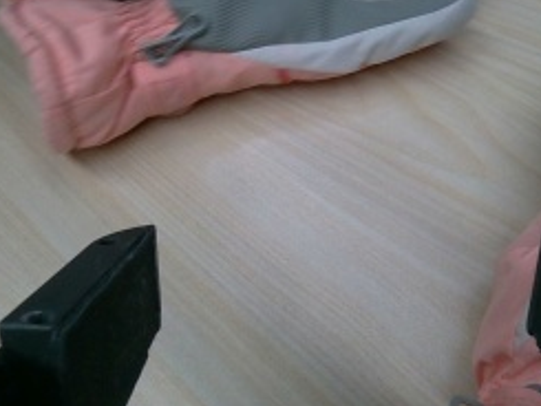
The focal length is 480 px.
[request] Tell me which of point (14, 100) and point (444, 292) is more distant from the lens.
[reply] Point (14, 100).
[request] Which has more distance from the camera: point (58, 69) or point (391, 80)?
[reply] Point (391, 80).
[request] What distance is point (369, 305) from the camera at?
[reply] Approx. 16.1 centimeters.
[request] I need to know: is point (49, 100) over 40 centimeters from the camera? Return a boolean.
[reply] False
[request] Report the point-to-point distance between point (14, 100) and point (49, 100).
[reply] Approx. 6.5 centimeters.
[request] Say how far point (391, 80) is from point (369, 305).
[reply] Approx. 10.5 centimeters.
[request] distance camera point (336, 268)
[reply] Approx. 17.0 centimeters.
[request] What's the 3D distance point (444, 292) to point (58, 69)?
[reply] Approx. 16.1 centimeters.
